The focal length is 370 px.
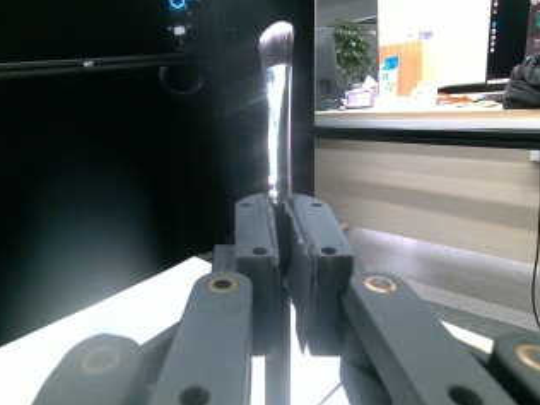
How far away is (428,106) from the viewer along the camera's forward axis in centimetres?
134.5

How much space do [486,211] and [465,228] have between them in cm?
9.4

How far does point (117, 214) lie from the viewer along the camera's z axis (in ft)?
2.45

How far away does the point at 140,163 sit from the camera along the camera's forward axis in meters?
0.78

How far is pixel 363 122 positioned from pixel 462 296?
31.80 inches

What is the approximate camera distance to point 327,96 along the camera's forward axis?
1.93 meters

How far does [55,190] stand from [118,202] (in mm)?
125

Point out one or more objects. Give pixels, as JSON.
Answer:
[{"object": "slim silver-handled makeup brush", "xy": [277, 108]}]

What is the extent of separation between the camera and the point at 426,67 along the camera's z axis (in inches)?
80.27

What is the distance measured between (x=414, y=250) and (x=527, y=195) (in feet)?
1.66

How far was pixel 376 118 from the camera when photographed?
1.25 metres

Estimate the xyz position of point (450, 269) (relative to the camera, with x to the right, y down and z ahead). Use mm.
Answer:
(712, 264, 1516)

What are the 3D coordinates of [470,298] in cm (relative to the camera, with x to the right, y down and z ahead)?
(75.5, 36.1, 144.6)

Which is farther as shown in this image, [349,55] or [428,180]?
[349,55]

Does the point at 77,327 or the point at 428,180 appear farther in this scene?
the point at 428,180

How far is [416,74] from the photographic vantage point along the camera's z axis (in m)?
1.99

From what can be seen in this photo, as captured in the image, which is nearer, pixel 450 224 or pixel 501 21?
pixel 450 224

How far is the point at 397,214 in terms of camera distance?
149.8cm
